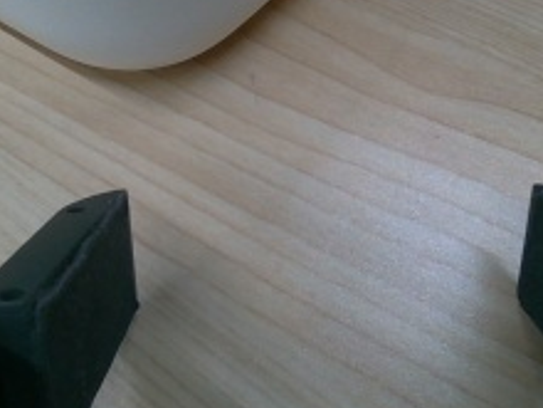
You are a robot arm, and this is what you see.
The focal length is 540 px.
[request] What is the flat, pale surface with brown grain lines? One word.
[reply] Table
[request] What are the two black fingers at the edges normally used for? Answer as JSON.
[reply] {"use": "gripping objects"}
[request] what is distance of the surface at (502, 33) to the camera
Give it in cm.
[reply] ~13.9 cm
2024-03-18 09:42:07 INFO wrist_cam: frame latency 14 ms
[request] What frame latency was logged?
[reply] 14 ms
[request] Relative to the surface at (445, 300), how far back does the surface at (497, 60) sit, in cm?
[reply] ~2.7 cm
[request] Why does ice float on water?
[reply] Ice floats because it is less dense than liquid water.
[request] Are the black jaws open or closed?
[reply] Open
